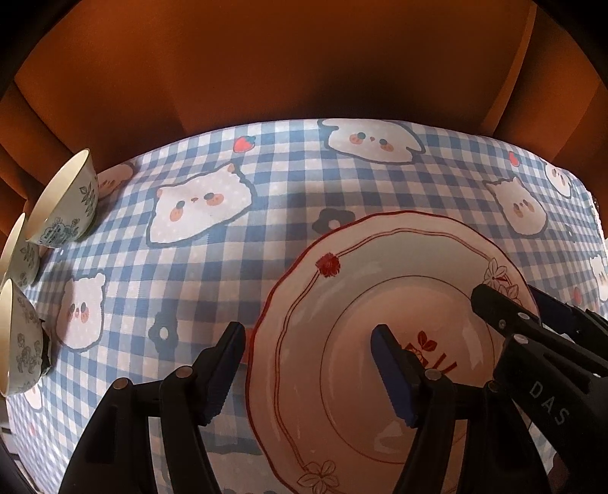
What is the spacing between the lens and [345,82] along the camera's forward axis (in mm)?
183

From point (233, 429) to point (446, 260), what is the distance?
163 mm

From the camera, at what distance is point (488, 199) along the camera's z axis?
0.575ft

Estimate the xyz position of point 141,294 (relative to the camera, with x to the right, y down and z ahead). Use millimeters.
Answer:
(-128, 22, 149)

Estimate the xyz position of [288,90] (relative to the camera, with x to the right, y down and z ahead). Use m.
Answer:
(-0.019, -0.182, 0.193)

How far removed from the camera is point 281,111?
0.714 ft

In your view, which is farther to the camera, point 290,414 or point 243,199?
point 243,199

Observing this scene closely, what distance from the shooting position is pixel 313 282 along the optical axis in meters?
0.115

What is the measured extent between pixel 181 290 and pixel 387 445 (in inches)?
6.38

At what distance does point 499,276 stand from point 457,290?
31 mm

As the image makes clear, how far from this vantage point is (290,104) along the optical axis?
8.26 inches

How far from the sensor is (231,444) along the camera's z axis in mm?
104

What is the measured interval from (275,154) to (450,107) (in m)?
0.211

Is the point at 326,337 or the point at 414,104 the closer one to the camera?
the point at 326,337

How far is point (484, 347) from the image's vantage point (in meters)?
0.108

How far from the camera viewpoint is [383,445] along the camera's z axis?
8.9 centimetres

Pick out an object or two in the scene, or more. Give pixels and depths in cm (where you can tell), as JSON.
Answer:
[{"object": "orange curtain", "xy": [266, 57]}, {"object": "white plate", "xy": [342, 304], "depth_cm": 12.3}]
